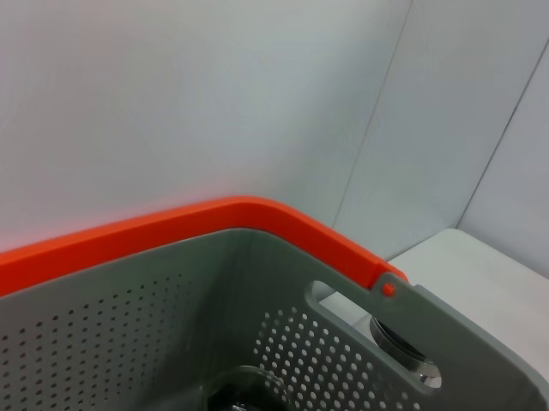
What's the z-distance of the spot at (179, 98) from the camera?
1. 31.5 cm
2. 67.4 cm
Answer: 1.
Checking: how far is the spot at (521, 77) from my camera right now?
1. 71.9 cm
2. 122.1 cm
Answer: 1.
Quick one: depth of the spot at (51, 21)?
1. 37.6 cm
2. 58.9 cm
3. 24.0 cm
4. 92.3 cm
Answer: 3.
